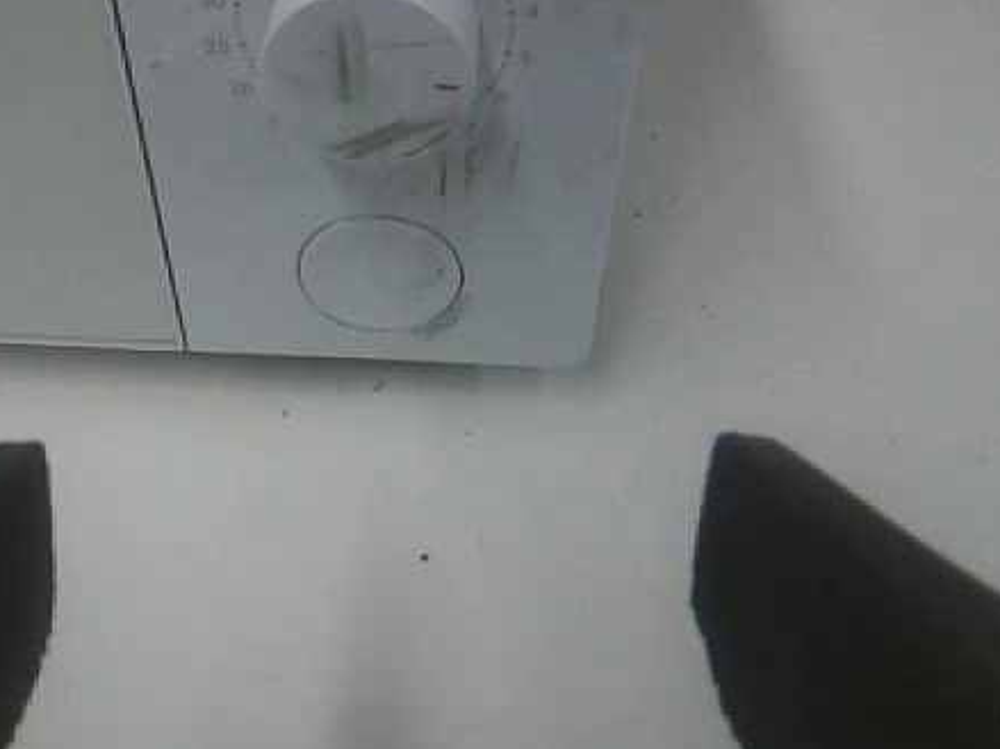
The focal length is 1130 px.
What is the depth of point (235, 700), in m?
0.224
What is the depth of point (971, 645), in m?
0.079
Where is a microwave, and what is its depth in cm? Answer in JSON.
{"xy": [117, 35], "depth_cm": 20.7}
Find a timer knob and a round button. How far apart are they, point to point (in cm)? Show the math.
Timer knob: at (370, 51), depth ≈ 18.4 cm
Round button: at (370, 269), depth ≈ 24.1 cm
Offset in the image plane ≈ 3.8 cm
Depth offset = 24.1 - 18.4 = 5.7 cm
Straight-line distance = √(offset in the image plane² + depth offset²) = √(3.8² + 5.7²) = 6.9 cm
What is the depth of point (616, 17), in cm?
19.5
